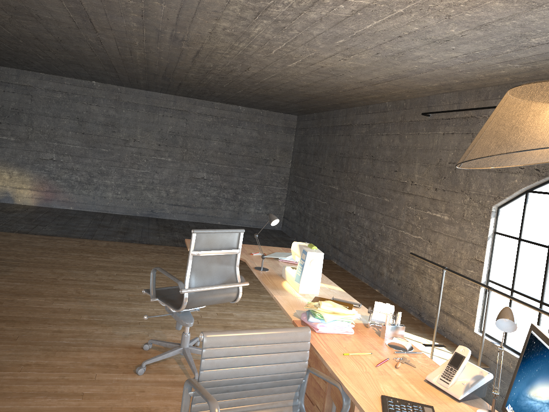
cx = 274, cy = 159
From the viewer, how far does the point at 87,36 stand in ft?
16.2

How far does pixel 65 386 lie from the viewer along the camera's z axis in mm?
2862

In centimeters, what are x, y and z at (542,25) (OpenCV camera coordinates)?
(154, -77, 272)

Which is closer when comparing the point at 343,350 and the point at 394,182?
the point at 343,350

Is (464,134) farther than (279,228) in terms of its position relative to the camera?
No

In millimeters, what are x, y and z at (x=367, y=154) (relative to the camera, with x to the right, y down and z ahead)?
(1370, -85, 6968)

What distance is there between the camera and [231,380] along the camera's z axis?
184 centimetres

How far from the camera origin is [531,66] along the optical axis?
3.65 meters

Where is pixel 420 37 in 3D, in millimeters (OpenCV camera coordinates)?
(1016, -852, 3303)

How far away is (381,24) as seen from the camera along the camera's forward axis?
123 inches

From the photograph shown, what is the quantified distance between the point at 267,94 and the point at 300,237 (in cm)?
314

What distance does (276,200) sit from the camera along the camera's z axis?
10.6 metres

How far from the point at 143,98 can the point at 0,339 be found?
6923 mm

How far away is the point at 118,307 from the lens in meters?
4.28

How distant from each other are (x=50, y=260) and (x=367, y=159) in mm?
4374

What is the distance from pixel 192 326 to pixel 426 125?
345cm

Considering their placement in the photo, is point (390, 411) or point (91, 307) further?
point (91, 307)

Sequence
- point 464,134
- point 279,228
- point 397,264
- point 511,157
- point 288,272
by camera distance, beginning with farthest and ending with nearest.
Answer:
point 279,228
point 397,264
point 464,134
point 288,272
point 511,157

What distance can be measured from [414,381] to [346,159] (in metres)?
5.87

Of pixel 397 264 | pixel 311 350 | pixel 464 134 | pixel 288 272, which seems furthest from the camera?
pixel 397 264

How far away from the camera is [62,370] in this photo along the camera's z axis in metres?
3.05

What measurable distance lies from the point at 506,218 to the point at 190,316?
2690cm

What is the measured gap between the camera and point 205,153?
10.1 m
